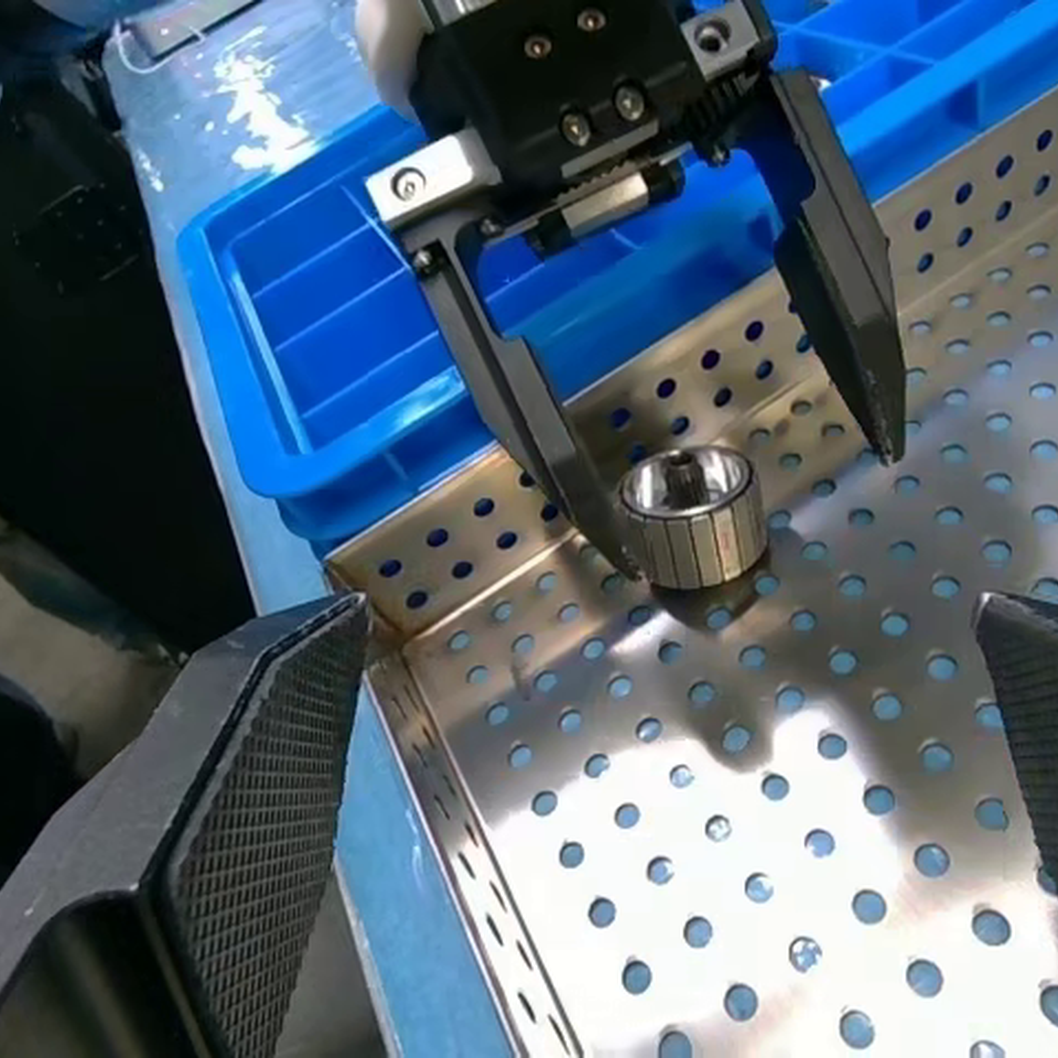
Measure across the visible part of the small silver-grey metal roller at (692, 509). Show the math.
True span ≈ 3.4 cm
Edge pixels: (680, 450), (707, 584)
Span in pixels = √((707 − 680)² + (584 − 450)²) = 137 px
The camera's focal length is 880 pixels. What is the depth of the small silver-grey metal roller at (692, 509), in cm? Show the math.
Distance from the camera = focal length × true span / span in pixels = 880 × 3.4 / 137 = 21.8 cm
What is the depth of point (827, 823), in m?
0.175
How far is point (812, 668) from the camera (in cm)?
19.8
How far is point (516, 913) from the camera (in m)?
0.188
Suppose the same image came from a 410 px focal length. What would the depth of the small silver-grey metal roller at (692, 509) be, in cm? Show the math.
Distance from the camera = focal length × true span / span in pixels = 410 × 3.4 / 137 = 10.2 cm
